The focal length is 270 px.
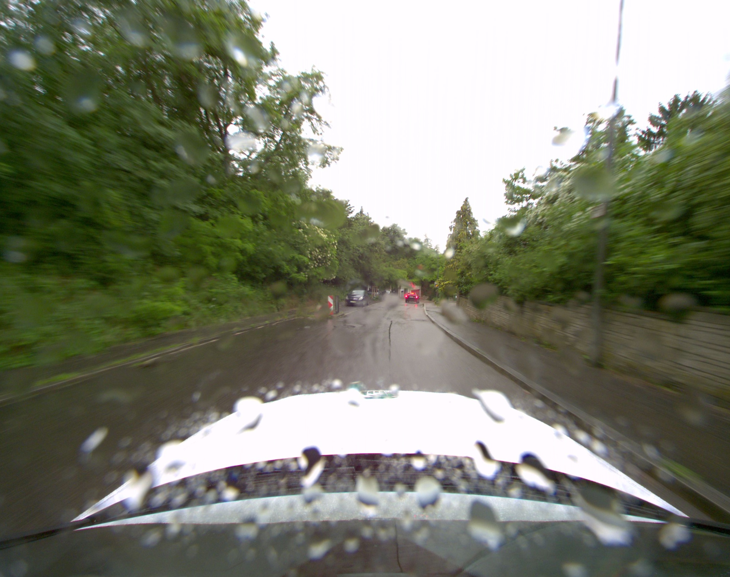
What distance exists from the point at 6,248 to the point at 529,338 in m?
13.2

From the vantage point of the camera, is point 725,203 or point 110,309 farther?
point 110,309

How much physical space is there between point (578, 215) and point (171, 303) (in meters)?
10.4

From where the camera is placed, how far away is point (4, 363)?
4472 mm

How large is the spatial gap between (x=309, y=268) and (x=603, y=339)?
52.6 feet

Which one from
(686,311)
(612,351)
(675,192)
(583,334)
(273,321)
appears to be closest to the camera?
(675,192)

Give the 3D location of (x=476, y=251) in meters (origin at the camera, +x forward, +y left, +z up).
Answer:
(10.77, -4.19, 1.38)

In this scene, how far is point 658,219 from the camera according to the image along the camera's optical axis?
16.0 ft

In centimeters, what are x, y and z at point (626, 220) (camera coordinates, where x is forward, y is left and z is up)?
(535, -503, 128)

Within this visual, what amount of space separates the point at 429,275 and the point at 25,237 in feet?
217

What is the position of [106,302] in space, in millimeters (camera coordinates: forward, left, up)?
(6940, 6690, -381)

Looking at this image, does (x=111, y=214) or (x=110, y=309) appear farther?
(x=111, y=214)

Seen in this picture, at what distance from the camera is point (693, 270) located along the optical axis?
11.6ft

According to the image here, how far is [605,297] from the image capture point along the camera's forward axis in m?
5.03

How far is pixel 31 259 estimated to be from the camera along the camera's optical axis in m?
6.41

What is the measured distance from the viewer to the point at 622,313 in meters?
4.69

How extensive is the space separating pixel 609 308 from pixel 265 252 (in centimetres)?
1297

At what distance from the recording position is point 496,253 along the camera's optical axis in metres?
11.1

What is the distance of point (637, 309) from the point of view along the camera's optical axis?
4514 mm

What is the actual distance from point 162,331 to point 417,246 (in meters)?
70.0

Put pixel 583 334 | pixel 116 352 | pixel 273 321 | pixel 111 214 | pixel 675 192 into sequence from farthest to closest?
pixel 273 321, pixel 111 214, pixel 116 352, pixel 583 334, pixel 675 192

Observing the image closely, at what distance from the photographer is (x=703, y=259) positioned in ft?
11.2

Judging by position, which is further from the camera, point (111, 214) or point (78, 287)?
point (111, 214)
